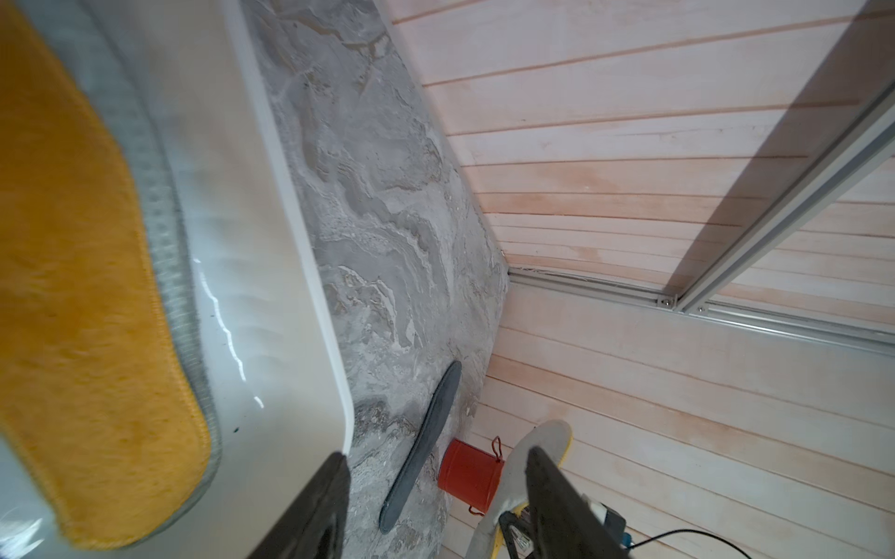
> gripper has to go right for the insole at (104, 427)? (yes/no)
no
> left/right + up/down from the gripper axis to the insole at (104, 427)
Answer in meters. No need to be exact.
Left: 0.14 m; down: 0.02 m.
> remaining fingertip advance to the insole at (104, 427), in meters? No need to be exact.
About 0.03 m.
